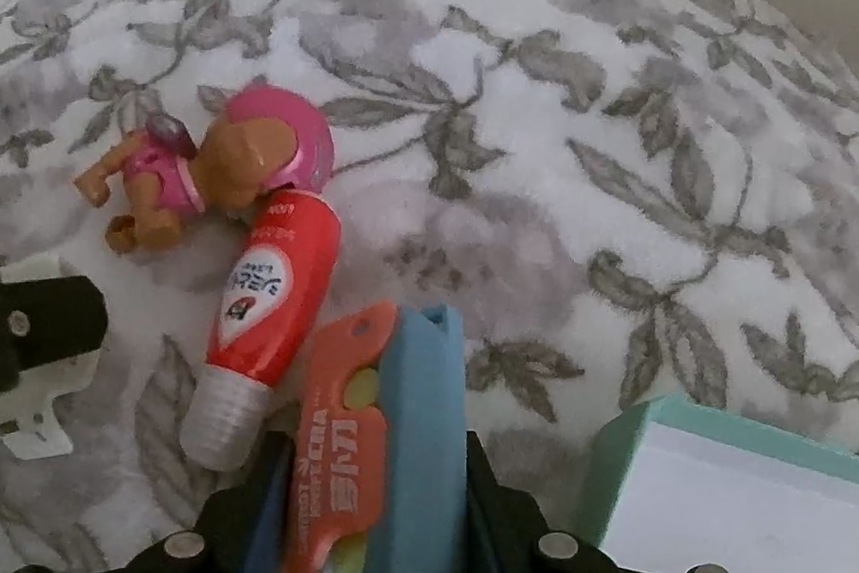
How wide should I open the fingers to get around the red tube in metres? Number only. 0.022
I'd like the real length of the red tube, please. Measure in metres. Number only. 0.075
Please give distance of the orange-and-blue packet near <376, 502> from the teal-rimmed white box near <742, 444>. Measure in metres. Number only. 0.096
